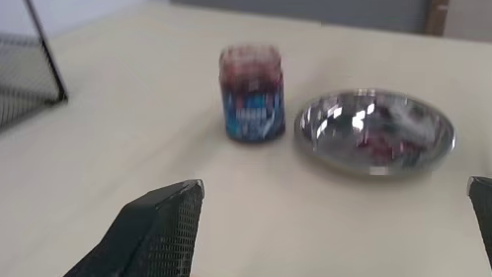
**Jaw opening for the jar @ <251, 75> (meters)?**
0.054 m

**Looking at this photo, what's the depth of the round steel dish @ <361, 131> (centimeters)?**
37.2 cm

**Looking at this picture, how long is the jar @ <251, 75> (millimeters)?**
86 mm

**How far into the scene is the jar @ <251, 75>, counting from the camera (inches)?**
12.9 in

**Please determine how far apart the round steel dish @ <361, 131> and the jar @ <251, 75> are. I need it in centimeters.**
11.6 cm

